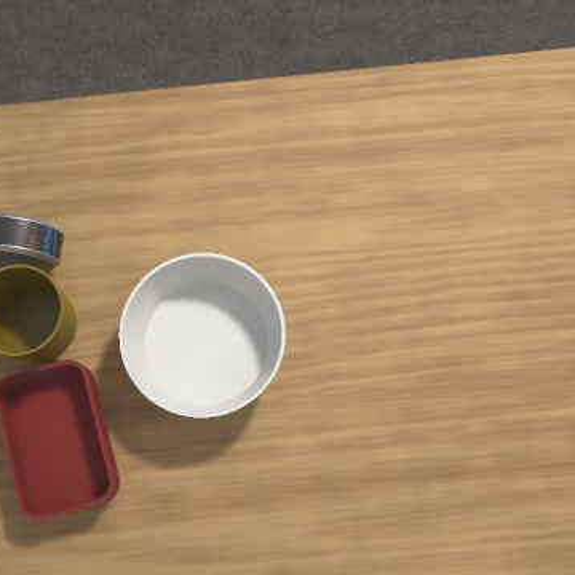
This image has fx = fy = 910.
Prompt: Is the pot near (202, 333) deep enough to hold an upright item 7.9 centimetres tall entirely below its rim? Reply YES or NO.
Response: NO.

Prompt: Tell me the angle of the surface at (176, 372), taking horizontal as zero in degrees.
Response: Approx. 0 degrees.

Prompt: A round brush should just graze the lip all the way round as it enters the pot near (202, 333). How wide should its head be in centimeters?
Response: Approx. 14.1 centimetres.

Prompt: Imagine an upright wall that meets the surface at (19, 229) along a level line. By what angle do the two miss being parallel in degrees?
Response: Approx. 70 degrees.

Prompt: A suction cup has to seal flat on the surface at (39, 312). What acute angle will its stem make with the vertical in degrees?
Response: Approx. 0 degrees.

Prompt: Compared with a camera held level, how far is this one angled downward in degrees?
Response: Approx. 78 degrees.

